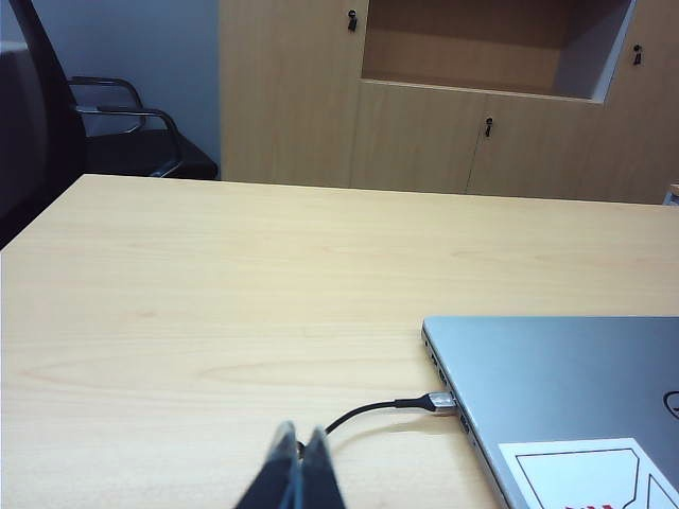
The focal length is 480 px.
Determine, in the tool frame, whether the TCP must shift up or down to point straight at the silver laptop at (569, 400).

Down.

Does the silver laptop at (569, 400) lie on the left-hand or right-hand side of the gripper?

Right.

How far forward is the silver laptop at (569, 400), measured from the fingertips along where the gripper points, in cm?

17.4 centimetres.

